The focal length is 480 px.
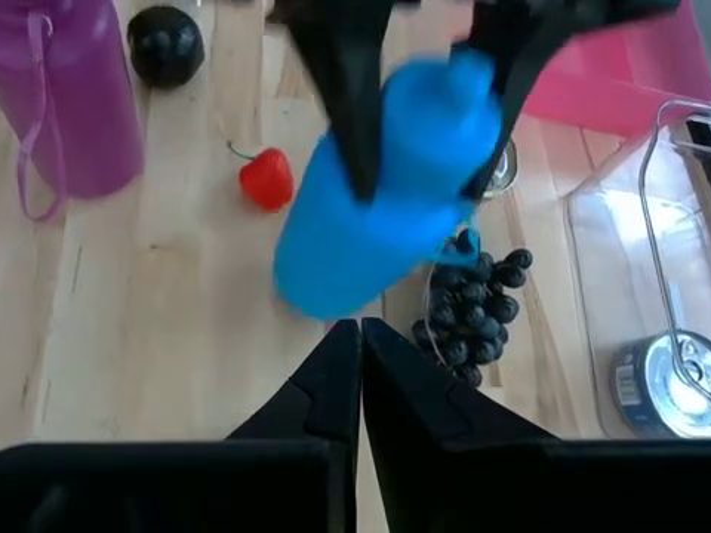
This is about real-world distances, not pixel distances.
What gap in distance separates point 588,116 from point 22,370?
503 millimetres

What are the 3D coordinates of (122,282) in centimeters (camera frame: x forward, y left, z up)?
(31.1, 15.6, -1.0)

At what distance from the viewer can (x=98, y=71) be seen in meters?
0.23

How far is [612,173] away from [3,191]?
0.51 metres

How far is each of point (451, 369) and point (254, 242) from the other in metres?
0.16

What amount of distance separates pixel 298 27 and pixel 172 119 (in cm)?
24.0

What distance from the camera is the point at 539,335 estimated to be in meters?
0.39

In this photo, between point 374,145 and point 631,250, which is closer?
point 374,145

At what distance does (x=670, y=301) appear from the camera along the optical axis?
434 mm

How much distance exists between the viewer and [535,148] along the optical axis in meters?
0.46

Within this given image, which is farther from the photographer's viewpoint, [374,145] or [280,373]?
[280,373]

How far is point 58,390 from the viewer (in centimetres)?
27.8

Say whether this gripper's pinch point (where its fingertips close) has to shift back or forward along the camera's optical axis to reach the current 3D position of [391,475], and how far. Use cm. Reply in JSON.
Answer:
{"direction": "back", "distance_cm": 3.0}

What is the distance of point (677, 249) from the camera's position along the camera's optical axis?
461 millimetres

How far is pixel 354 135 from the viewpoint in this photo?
0.558ft

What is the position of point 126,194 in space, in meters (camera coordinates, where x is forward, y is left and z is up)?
(0.333, 0.163, 0.051)

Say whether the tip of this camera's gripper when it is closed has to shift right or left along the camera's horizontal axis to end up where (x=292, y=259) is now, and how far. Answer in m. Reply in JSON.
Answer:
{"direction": "left", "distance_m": 0.037}

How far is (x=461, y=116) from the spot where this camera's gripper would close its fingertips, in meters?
0.10

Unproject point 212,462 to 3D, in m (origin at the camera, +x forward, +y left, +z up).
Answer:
(0.034, 0.010, -0.014)

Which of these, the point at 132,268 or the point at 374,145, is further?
the point at 132,268

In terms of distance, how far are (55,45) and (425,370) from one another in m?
0.23

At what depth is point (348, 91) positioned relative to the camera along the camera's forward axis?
0.533 ft

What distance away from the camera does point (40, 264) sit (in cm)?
30.0

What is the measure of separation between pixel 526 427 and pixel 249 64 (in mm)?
406

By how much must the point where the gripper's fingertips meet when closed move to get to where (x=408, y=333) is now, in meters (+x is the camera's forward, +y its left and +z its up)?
(0.246, -0.035, -0.031)

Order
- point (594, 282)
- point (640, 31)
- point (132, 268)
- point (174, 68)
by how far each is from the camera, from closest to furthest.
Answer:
point (132, 268)
point (174, 68)
point (594, 282)
point (640, 31)

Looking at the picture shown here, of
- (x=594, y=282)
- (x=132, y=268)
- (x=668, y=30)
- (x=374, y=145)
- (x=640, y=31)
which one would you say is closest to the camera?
(x=374, y=145)
